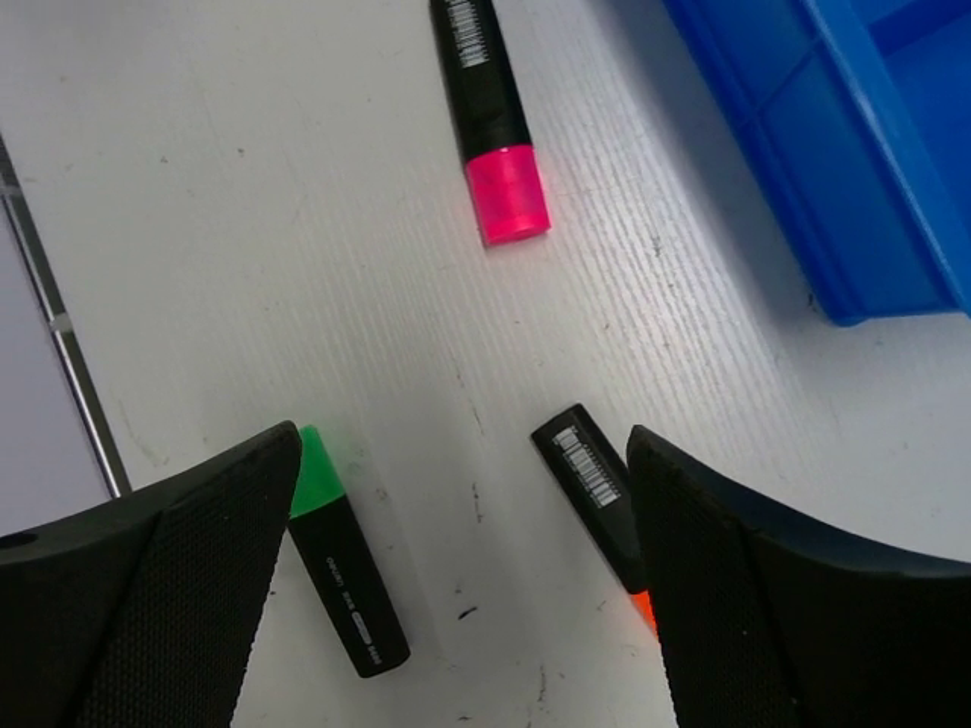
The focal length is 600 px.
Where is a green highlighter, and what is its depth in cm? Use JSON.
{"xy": [325, 530], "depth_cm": 23.5}
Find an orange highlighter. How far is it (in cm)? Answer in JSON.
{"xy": [587, 469], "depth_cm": 22.8}
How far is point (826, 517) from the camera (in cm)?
23.0
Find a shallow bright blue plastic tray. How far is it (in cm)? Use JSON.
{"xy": [844, 94], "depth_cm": 15.3}
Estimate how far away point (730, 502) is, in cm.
9.6
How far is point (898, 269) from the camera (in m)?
0.175
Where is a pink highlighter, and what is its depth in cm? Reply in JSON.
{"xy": [483, 97], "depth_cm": 22.5}
